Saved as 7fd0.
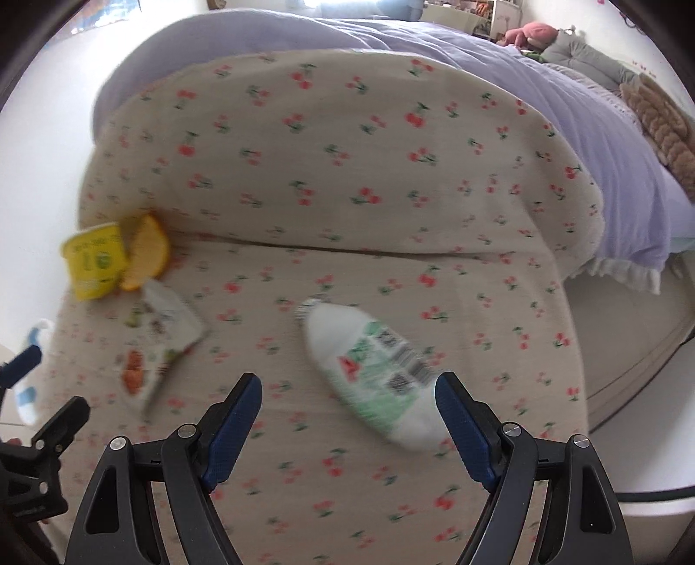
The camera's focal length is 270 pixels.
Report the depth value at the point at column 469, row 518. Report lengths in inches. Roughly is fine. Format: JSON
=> {"answer_in": 5}
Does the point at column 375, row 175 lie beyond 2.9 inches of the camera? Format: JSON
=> {"answer": true}
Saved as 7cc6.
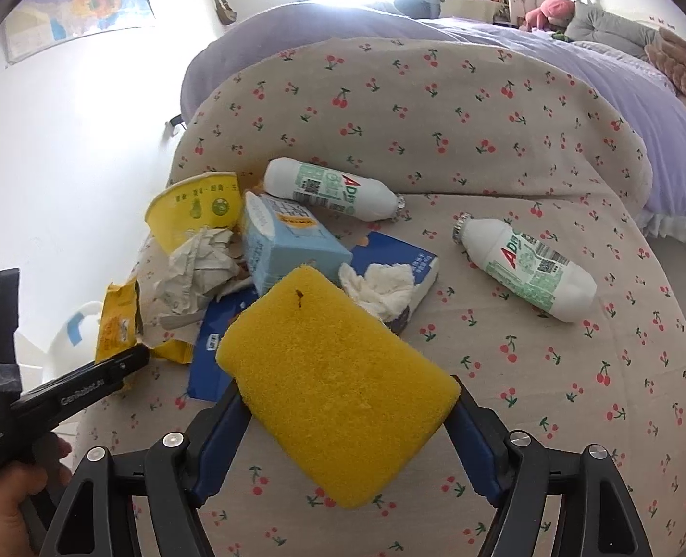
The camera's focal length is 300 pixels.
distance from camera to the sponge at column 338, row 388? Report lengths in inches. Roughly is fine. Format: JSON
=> {"answer_in": 4}
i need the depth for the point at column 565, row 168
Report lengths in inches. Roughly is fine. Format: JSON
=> {"answer_in": 9}
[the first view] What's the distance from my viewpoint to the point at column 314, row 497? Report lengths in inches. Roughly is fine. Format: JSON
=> {"answer_in": 5}
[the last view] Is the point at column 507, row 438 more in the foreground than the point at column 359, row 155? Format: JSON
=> {"answer": true}
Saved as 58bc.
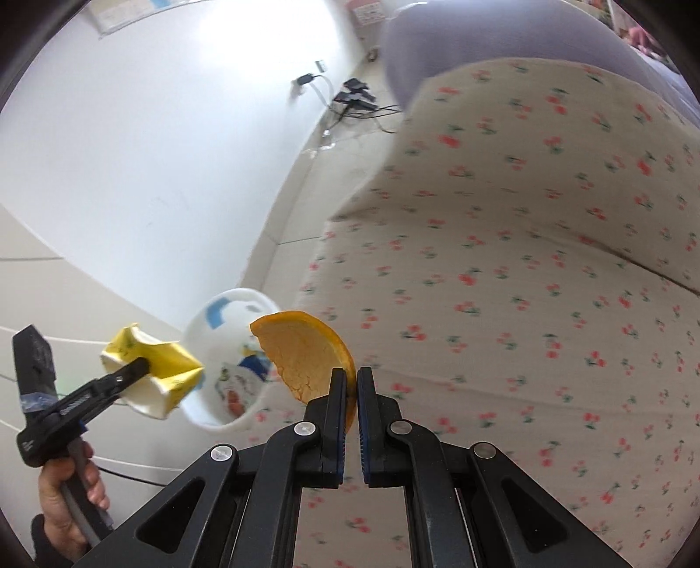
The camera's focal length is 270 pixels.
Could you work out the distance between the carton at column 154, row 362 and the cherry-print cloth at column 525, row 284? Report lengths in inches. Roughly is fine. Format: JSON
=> {"answer_in": 13}
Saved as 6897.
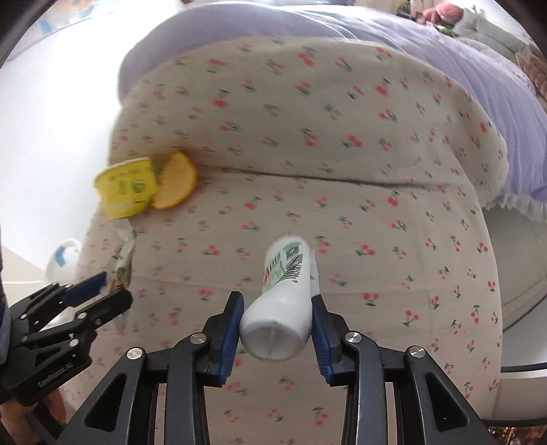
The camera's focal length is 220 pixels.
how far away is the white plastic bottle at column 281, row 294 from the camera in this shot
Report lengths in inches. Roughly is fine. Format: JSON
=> {"answer_in": 4}
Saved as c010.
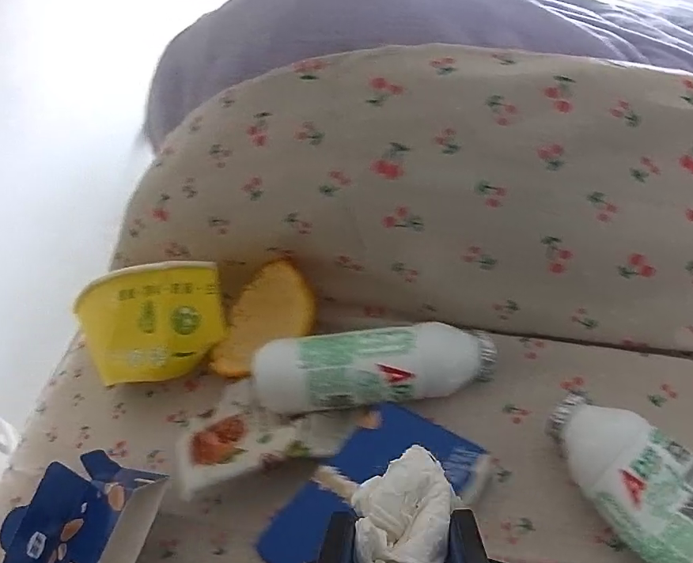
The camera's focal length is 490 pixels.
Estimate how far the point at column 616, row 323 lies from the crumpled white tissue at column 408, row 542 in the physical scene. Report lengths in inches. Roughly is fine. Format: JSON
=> {"answer_in": 7}
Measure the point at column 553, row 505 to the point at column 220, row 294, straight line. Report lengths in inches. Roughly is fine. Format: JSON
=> {"answer_in": 9}
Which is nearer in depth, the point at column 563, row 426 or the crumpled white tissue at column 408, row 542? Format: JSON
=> {"answer": "crumpled white tissue at column 408, row 542"}
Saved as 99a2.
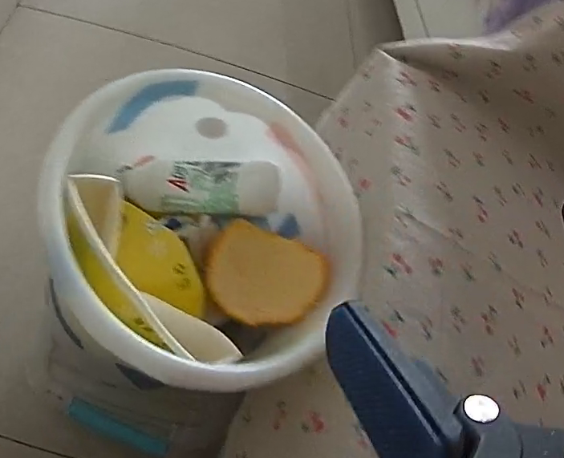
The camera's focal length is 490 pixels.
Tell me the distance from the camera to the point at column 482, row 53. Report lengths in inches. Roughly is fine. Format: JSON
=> {"answer_in": 14}
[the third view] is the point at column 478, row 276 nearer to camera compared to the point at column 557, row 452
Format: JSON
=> {"answer": false}
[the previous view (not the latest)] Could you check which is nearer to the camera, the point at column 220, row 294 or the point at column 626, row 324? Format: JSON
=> {"answer": "point at column 626, row 324"}
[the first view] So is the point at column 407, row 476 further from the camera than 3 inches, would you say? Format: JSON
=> {"answer": true}
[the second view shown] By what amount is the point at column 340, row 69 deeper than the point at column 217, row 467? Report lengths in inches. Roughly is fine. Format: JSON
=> {"answer_in": 5}
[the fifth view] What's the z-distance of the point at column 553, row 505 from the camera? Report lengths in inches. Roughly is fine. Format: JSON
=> {"answer_in": 7}
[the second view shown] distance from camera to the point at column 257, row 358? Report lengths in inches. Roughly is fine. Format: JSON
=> {"answer_in": 4}
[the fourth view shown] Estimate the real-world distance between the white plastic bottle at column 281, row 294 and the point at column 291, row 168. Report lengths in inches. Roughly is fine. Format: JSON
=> {"answer_in": 6}
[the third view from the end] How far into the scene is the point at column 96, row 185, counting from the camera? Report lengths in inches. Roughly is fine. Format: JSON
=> {"answer_in": 9}
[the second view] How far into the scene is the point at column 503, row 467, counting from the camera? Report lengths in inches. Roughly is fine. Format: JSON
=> {"answer_in": 2}
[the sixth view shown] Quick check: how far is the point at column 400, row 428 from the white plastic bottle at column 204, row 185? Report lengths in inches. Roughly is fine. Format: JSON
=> {"answer_in": 10}
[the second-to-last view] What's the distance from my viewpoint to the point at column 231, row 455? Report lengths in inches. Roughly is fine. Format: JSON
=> {"answer_in": 9}
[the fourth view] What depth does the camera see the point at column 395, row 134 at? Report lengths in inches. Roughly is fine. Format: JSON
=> {"answer_in": 7}
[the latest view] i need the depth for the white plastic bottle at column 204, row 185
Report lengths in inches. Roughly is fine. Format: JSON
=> {"answer_in": 13}
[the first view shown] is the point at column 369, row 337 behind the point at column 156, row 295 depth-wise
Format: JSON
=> {"answer": false}
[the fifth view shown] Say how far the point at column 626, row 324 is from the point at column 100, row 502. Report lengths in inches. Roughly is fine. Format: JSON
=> {"answer_in": 11}
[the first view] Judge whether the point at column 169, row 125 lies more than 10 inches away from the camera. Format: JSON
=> {"answer": false}
